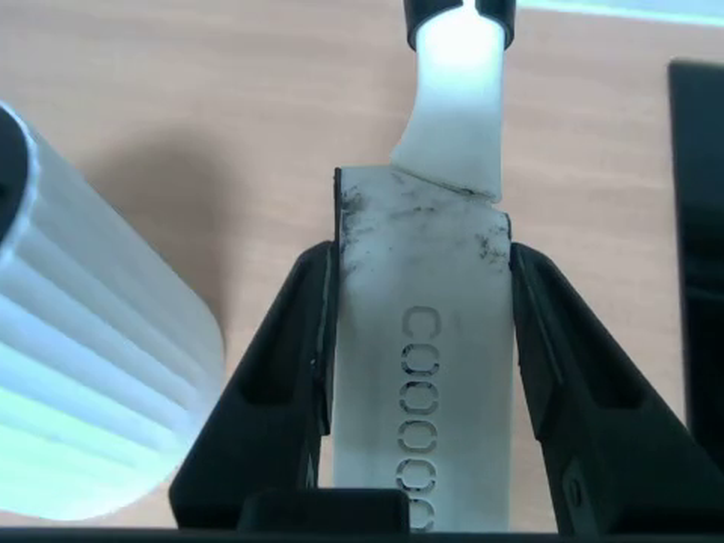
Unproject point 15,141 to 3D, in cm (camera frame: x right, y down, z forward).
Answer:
(-14.2, -5.4, 20.8)

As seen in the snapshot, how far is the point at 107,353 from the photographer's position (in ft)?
0.77

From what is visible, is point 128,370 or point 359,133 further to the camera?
point 359,133

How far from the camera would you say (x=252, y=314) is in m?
0.41

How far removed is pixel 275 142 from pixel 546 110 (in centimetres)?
27.0

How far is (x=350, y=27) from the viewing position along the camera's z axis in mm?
544

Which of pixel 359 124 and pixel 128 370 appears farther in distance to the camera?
pixel 359 124

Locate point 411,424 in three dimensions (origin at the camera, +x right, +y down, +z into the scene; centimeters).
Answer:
(1.2, 3.7, 12.0)

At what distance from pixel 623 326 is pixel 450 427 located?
1.007ft

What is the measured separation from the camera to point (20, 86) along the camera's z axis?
0.56 meters

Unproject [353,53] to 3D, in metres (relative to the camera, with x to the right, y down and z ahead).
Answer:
(-0.009, -0.235, 0.529)

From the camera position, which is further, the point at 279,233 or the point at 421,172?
the point at 279,233

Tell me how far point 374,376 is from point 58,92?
0.59 m

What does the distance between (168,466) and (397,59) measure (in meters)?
0.43

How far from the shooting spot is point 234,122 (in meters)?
0.50

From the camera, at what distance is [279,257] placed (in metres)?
0.42

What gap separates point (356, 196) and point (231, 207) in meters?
0.34

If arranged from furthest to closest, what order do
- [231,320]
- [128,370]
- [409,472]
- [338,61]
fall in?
[338,61], [231,320], [128,370], [409,472]

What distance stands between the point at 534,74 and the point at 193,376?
434 millimetres

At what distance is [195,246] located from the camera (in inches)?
17.33

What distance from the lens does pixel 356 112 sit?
1.617 feet

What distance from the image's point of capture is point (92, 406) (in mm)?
237

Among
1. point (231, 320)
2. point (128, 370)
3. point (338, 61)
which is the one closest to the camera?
point (128, 370)
